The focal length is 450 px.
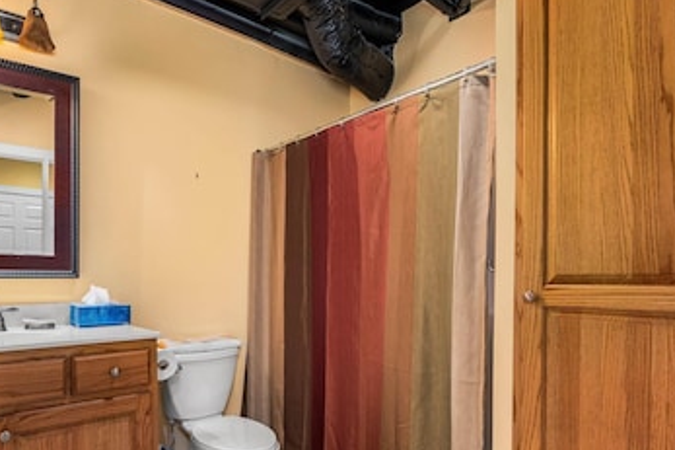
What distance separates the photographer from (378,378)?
1826 millimetres

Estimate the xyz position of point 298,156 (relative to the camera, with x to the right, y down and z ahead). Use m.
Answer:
(-0.21, -0.32, 2.29)

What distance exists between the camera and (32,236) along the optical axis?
1730 mm

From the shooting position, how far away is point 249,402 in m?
2.38

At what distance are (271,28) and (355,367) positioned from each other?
1.85 meters

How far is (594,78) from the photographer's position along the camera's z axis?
1.27 m

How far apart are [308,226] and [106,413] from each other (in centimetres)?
121

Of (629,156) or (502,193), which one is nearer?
(629,156)

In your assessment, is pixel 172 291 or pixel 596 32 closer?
pixel 596 32

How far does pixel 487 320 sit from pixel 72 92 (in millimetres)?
1884

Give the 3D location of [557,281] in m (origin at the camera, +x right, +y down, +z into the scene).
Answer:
(0.57, 0.16, 1.27)

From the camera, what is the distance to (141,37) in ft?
7.08

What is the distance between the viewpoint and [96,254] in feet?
6.26

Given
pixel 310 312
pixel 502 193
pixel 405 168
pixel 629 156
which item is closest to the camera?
pixel 629 156

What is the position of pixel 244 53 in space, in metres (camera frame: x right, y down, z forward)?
(-0.53, -0.90, 2.54)

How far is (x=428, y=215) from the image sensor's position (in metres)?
1.72

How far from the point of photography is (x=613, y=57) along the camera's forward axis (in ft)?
4.10

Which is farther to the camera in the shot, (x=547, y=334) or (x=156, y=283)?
(x=156, y=283)

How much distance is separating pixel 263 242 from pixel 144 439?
1229mm

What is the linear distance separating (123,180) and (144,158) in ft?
0.50

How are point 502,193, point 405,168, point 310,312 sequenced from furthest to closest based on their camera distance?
1. point 310,312
2. point 405,168
3. point 502,193

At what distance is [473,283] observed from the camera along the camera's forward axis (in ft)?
5.09

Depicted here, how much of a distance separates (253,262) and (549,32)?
1.66m
